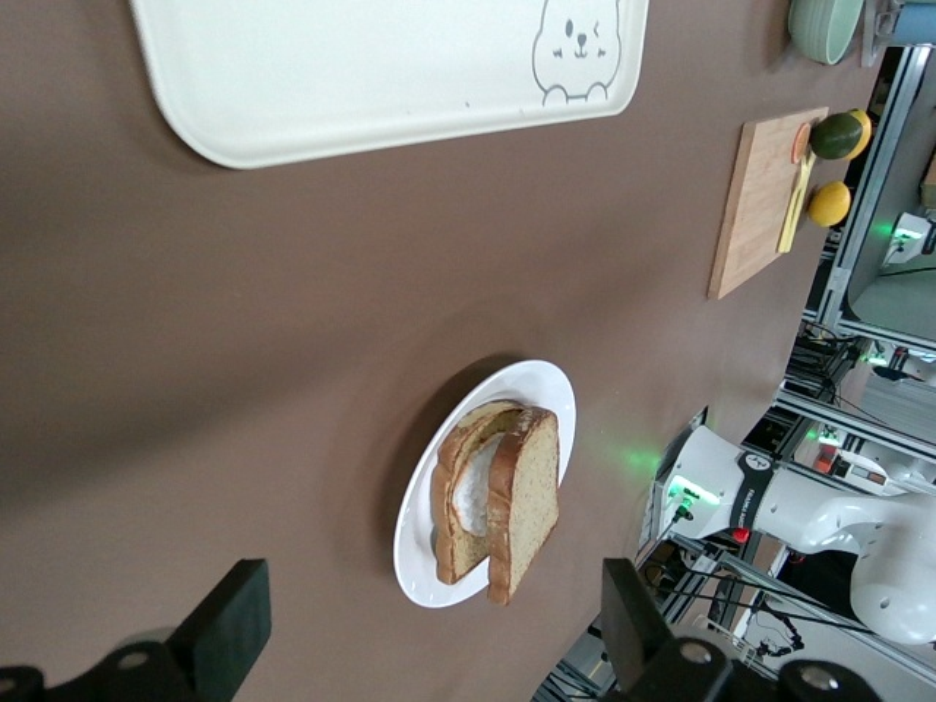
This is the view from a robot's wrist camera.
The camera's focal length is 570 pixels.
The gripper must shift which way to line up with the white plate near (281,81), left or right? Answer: left
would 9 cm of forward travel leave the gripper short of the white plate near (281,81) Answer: yes
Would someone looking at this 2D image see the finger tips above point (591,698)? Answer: yes
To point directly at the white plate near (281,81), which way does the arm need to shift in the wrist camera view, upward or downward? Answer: up
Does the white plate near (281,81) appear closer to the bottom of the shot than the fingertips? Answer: no
